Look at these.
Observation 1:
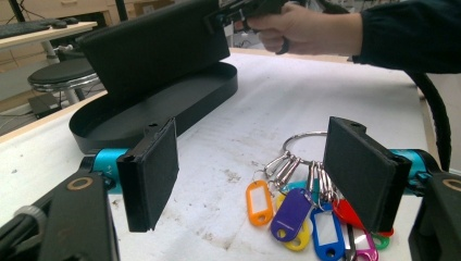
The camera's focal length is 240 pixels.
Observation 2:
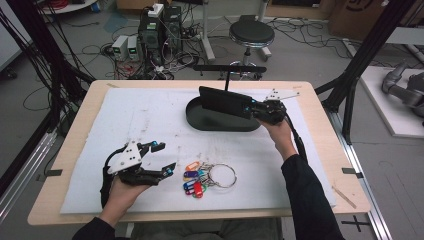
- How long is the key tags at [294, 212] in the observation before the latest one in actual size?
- 1.8 inches
